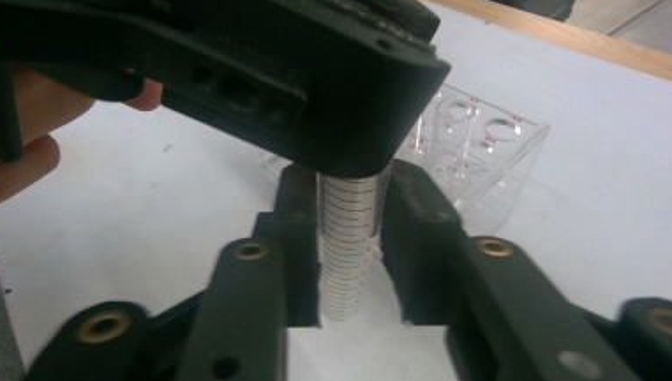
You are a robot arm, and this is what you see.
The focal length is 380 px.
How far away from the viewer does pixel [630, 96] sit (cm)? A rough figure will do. Maybe 33 centimetres.
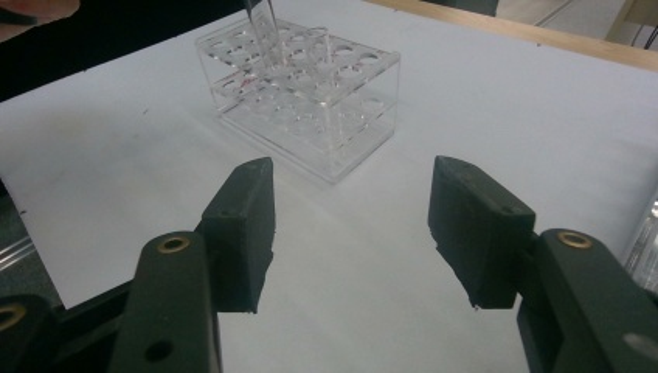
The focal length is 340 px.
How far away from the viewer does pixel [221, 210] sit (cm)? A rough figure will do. Maybe 8 centimetres.
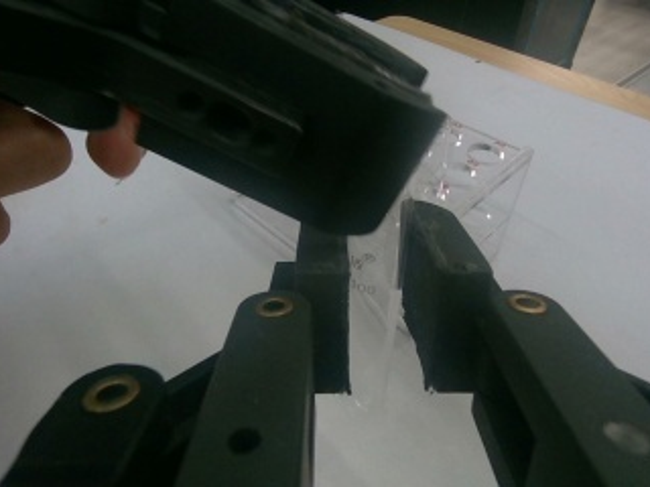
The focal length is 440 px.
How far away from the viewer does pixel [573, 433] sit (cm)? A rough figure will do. Maybe 5 centimetres.
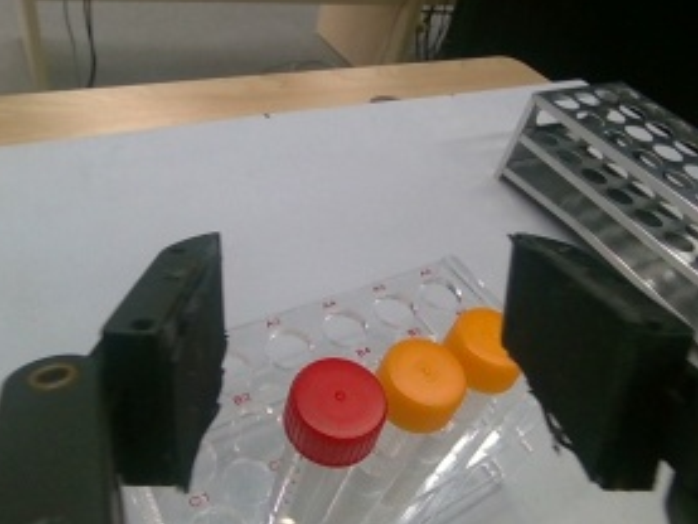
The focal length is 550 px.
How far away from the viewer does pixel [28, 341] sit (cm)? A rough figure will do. Maybe 25 centimetres.
